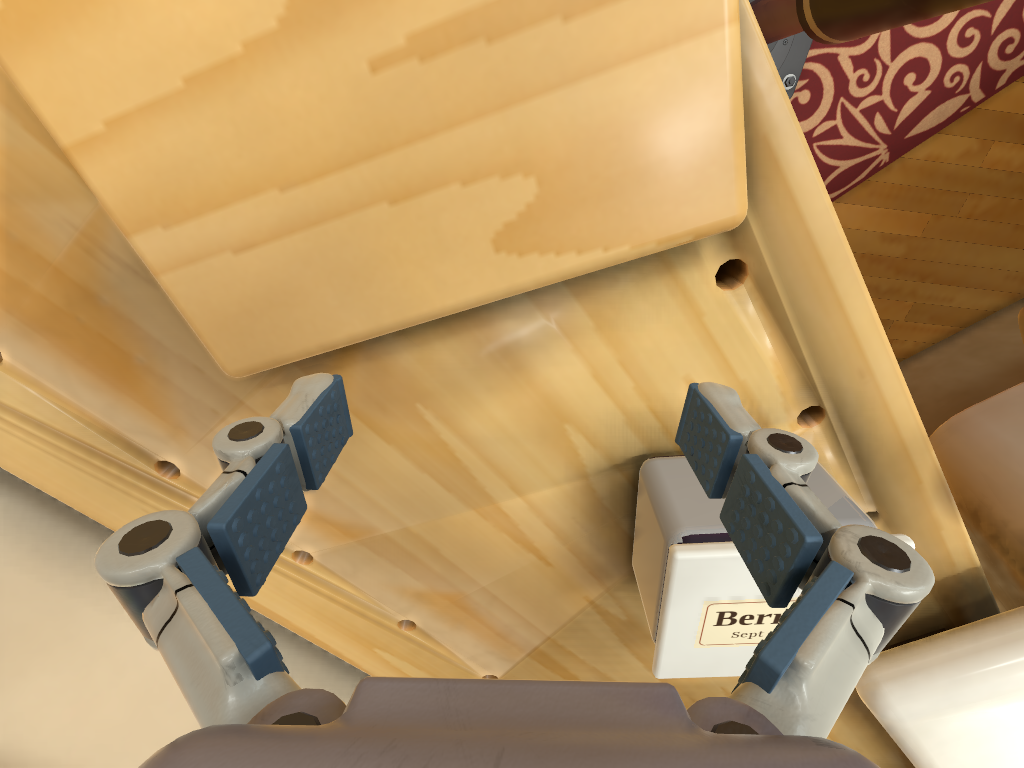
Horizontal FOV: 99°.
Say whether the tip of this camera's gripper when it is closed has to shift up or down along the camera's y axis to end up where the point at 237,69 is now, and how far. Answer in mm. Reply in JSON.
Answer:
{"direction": "up", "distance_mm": 120}

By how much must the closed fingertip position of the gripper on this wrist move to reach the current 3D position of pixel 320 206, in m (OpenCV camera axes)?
(-0.080, -0.080, 0.039)

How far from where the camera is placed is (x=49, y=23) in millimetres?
150

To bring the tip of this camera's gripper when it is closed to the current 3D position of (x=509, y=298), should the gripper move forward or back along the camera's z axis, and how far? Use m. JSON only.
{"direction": "forward", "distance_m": 0.076}

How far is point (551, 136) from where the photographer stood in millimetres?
165

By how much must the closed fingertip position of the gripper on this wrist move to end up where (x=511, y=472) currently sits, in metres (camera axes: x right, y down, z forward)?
(-0.001, 0.048, 0.132)

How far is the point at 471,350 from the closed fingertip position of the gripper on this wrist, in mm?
96

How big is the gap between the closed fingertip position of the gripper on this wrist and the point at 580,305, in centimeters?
9.6

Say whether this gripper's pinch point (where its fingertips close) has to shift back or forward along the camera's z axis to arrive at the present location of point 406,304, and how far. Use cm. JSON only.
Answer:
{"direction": "forward", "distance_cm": 5.9}

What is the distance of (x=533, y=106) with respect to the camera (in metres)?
0.160

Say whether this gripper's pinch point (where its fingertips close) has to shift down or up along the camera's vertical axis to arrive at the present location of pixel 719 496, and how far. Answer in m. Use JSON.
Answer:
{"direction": "down", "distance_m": 0.024}

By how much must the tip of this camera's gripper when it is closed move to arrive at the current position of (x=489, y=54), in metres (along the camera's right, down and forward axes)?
(-0.009, -0.123, 0.013)

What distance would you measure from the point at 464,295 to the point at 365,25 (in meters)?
0.100

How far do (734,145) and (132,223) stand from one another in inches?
9.70

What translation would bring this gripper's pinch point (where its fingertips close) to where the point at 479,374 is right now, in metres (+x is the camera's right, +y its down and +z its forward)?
(-0.019, -0.013, 0.098)

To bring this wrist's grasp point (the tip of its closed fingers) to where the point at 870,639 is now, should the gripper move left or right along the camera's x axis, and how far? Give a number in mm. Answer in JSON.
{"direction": "right", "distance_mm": 59}

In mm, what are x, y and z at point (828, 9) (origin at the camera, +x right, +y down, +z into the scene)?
(343, -406, 472)

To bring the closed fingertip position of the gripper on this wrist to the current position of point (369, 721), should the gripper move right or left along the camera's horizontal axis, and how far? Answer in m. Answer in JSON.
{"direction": "left", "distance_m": 0.016}

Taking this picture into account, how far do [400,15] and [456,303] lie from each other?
10.3 cm

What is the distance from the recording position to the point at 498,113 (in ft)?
0.530
